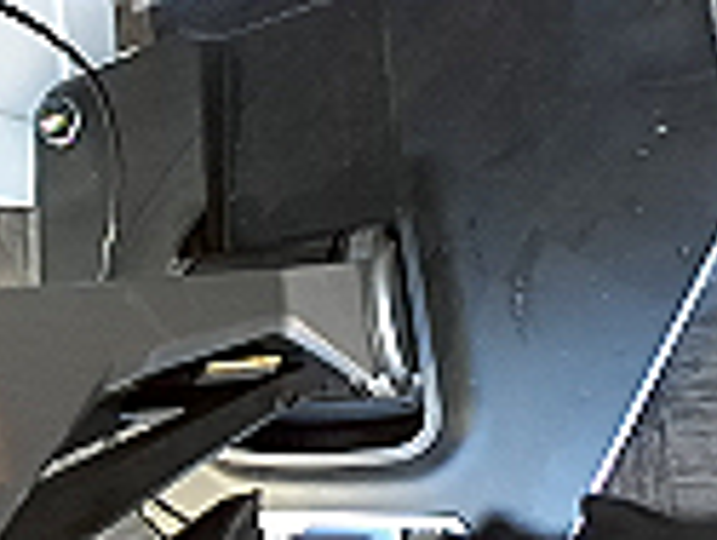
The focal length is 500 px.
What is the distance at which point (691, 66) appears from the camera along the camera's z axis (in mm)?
360

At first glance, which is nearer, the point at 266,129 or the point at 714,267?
the point at 714,267

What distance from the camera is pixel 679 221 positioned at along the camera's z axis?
35.4 centimetres

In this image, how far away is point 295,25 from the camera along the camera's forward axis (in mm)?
516

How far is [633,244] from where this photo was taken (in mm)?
362

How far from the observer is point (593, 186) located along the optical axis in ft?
1.224

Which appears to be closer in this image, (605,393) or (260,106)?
(605,393)

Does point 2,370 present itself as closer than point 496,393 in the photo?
Yes

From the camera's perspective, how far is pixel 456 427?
1.273 feet

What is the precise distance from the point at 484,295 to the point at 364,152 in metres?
0.173

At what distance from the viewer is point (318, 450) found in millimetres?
407

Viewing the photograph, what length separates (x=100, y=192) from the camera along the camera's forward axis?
520mm

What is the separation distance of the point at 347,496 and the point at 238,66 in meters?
0.439

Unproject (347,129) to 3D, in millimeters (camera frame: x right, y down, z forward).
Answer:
(-11, -132, 471)

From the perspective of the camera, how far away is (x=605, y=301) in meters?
0.364

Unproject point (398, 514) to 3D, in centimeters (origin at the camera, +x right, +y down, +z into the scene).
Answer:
(3.2, 19.3, 39.6)

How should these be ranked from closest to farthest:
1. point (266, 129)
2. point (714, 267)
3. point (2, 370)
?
point (2, 370) < point (714, 267) < point (266, 129)

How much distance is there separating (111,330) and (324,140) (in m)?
0.360

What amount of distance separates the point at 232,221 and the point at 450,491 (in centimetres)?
31.3

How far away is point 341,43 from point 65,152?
0.322 meters

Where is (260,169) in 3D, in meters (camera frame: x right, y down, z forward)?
(-0.097, -0.100, 0.495)

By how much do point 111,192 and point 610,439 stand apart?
0.502m

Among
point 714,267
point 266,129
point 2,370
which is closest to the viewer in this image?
point 2,370
